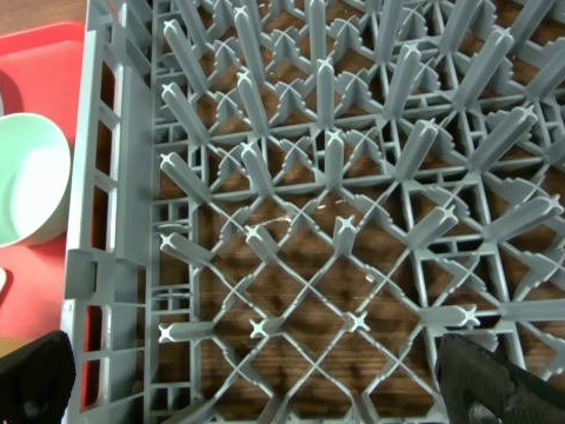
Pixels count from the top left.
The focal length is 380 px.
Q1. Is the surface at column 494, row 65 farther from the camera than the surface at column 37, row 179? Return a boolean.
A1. false

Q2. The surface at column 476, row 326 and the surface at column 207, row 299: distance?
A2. They're about 19.4 cm apart.

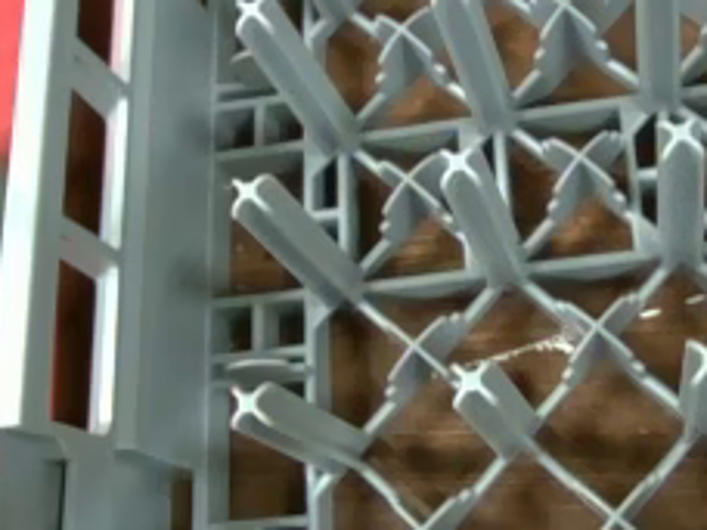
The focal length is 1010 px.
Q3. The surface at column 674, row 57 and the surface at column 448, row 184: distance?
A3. They're about 8.8 cm apart.

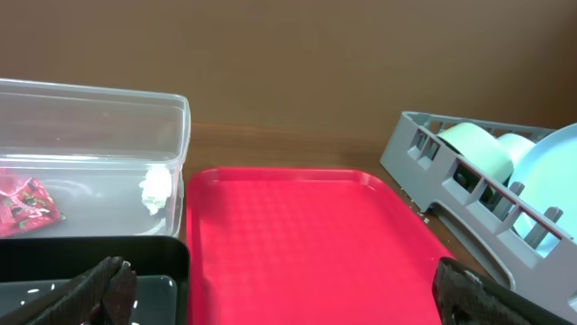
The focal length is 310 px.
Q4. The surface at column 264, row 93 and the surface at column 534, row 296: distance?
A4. They're about 47.6 cm apart.

